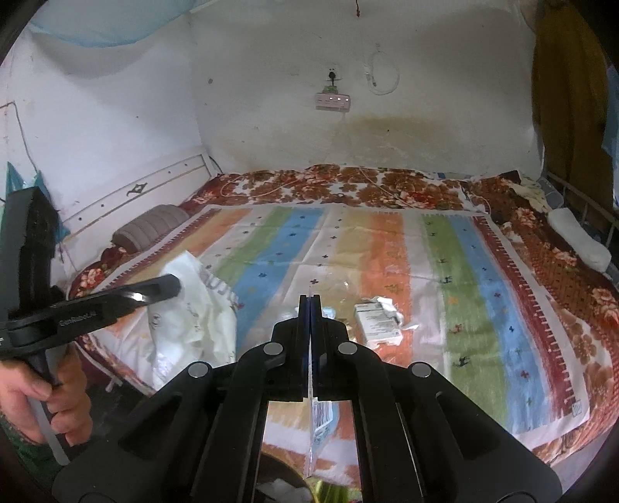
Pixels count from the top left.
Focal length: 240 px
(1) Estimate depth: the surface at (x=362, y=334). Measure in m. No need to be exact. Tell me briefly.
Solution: The surface at (x=362, y=334) lies at roughly 0.41 metres from the camera.
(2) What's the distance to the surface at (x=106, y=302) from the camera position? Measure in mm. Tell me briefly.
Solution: Relative to the camera, the surface at (x=106, y=302) sits at a depth of 104 millimetres.
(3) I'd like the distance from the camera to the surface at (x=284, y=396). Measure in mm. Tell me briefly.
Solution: The surface at (x=284, y=396) appears at a camera distance of 67 millimetres.
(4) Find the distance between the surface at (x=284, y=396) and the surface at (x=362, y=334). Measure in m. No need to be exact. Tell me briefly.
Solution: The surface at (x=284, y=396) and the surface at (x=362, y=334) sit about 0.37 metres from each other.
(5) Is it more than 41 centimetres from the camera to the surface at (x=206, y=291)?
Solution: no
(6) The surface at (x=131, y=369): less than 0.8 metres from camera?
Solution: yes
